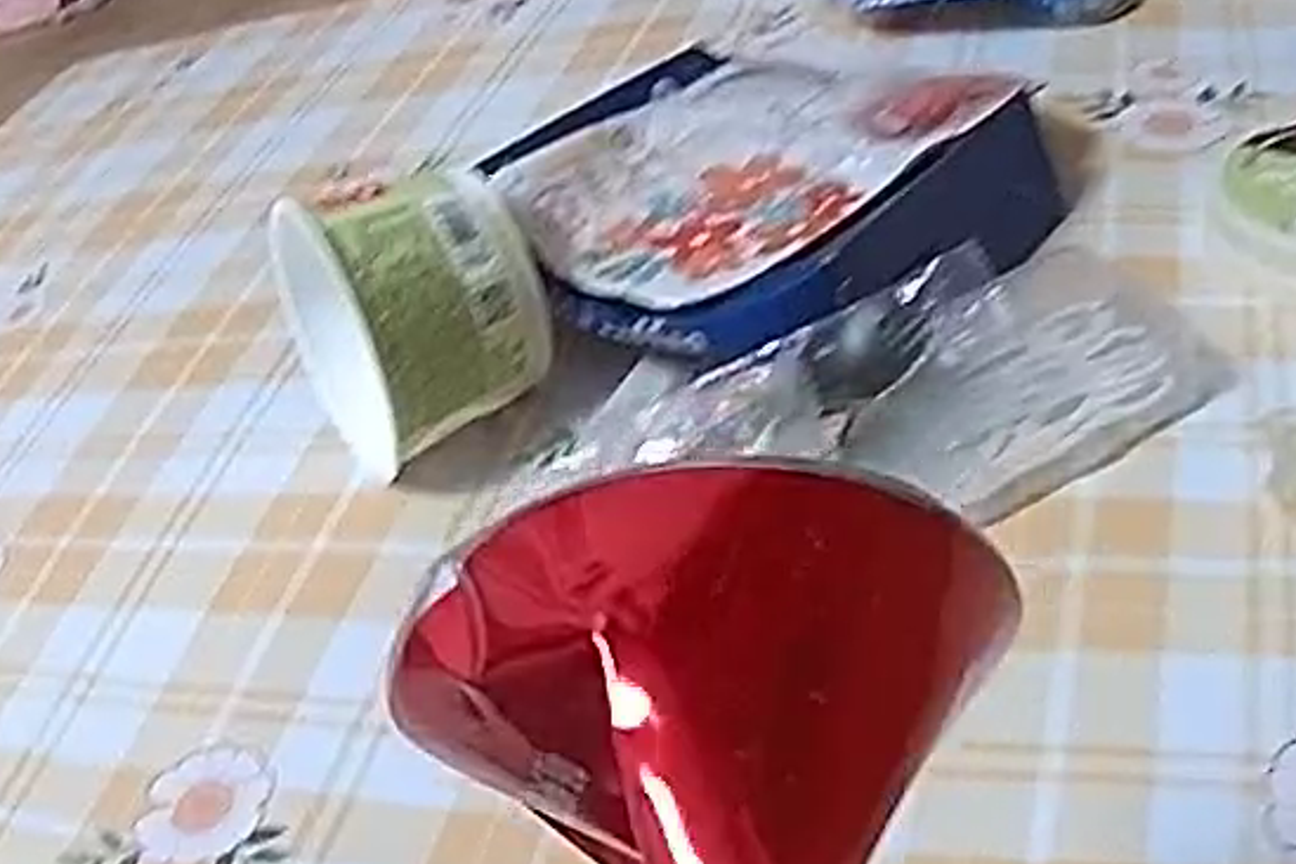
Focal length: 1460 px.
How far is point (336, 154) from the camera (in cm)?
59.9
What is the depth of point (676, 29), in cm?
60.5
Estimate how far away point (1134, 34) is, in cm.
51.8
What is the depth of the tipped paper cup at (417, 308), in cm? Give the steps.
Physical span ~ 7.2 cm
Edges: (383, 182), (452, 435)
Span in the image = sqrt((452 - 383)**2 + (435 - 182)**2) = 262 px
Distance from the camera = focal length * physical span / span in the image = 1460 * 7.2 / 262 = 40.1 cm
